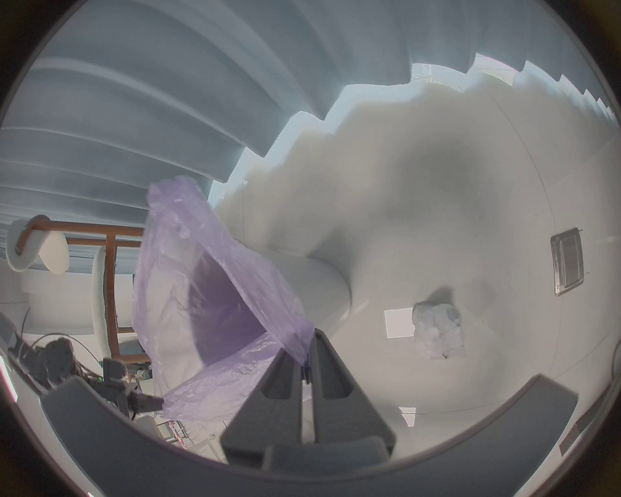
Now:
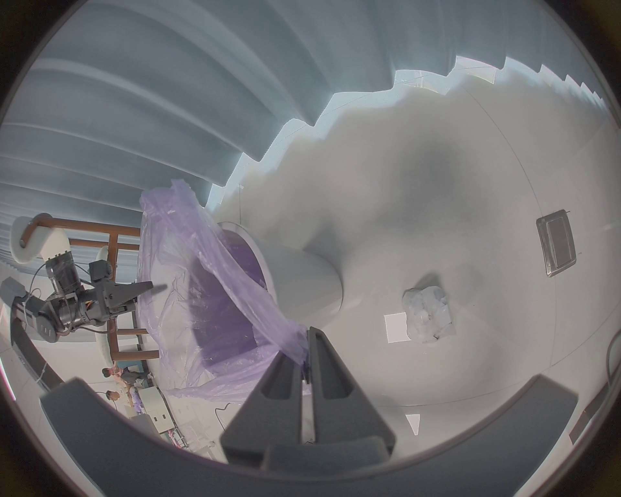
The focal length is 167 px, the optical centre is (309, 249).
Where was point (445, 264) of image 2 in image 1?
[459, 278]
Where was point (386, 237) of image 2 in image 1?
[399, 245]
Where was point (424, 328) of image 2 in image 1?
[433, 346]
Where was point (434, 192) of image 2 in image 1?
[452, 200]
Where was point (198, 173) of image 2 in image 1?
[198, 169]
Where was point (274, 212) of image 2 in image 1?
[279, 212]
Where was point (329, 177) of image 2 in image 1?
[339, 177]
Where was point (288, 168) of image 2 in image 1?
[294, 165]
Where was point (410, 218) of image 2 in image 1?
[425, 227]
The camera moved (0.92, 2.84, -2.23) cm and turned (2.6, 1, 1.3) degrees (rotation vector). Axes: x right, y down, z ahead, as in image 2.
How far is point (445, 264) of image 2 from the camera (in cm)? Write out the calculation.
Same point in image 1: (459, 278)
Lens distortion: too large to triangulate
Estimated depth ≈ 25.5 cm
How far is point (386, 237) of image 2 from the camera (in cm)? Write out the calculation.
Same point in image 1: (399, 245)
Lens distortion: too large to triangulate
Estimated depth ≈ 31.9 cm
